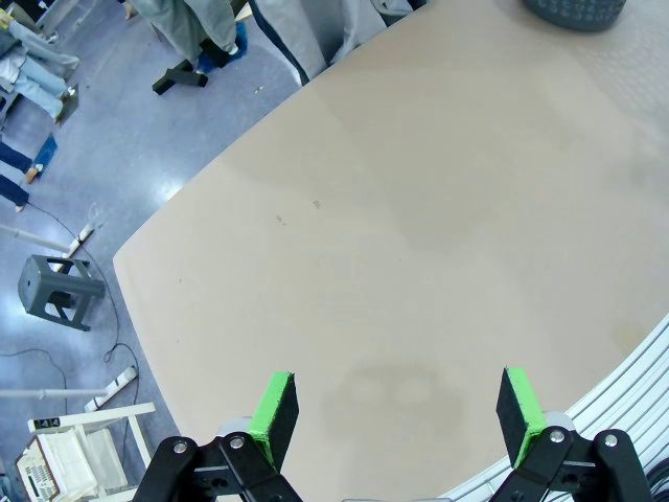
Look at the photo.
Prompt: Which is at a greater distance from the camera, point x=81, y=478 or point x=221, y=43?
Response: point x=221, y=43

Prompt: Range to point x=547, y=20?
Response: 17.6 inches

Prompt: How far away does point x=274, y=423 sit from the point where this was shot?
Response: 4.1 inches

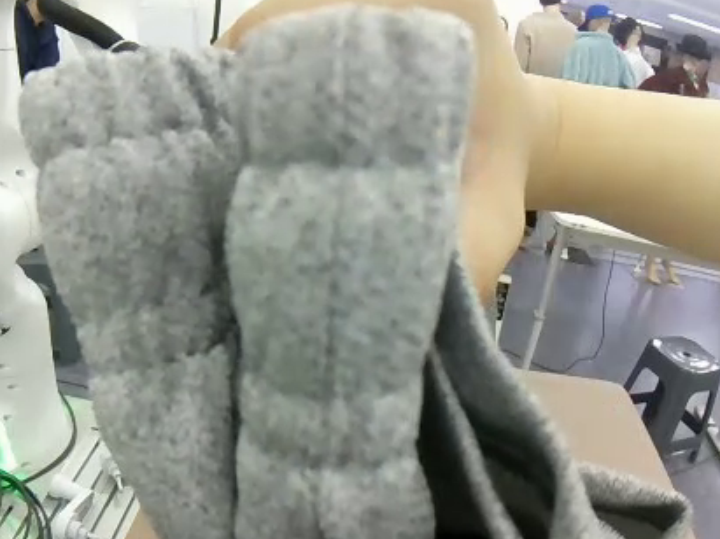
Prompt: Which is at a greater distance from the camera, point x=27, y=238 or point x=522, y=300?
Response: point x=522, y=300

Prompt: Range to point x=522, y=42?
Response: 152.3 inches

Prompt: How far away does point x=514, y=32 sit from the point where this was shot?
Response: 159.4 inches

